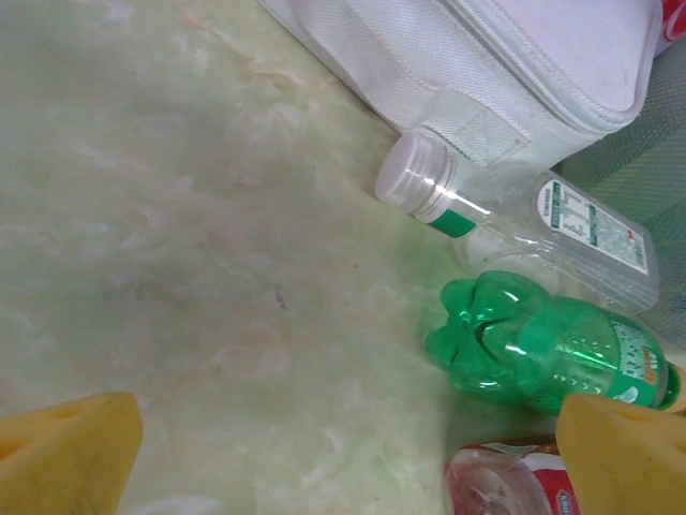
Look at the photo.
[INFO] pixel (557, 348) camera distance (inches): 7.2
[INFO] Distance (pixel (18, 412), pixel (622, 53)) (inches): 12.6
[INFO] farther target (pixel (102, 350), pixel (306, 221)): pixel (306, 221)
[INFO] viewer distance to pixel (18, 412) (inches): 5.4
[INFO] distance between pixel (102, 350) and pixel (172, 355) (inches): 1.0
